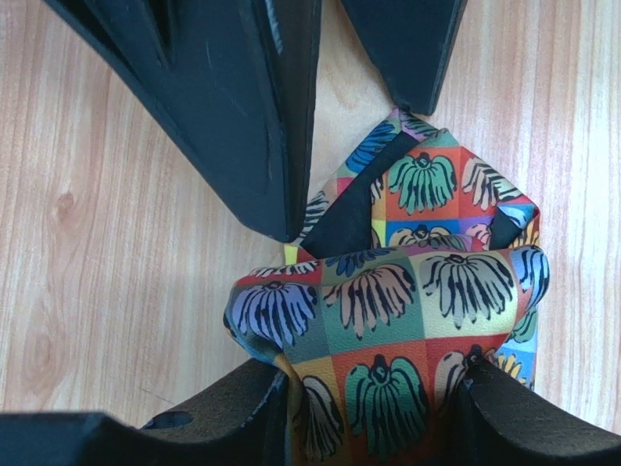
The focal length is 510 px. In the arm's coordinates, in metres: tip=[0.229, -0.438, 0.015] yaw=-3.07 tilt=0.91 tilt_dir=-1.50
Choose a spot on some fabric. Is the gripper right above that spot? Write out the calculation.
Fabric: at (401, 297)
Spot straight below the gripper: (372, 326)
Offset right in the image ≈ 0.006 m
Offset up in the image ≈ 0.010 m
Image right, in the arm's axes = (cos(yaw), sin(yaw)) = (cos(-3.07), sin(-3.07)) = (-0.997, -0.072)
Image up, in the arm's axes = (-sin(yaw), cos(yaw)) = (0.072, -0.997)
Move = offset right * image right + offset up * image up = 0.006 * (-0.997, -0.072) + 0.010 * (0.072, -0.997) = (-0.005, -0.010) m
Goal = tip + move = (0.229, -0.438) + (-0.005, -0.010) = (0.224, -0.448) m
Length of the move = sqrt((-0.005)^2 + (-0.010)^2) = 0.011 m
Lined up (within 0.02 m)? 0.011 < 0.02, so yes
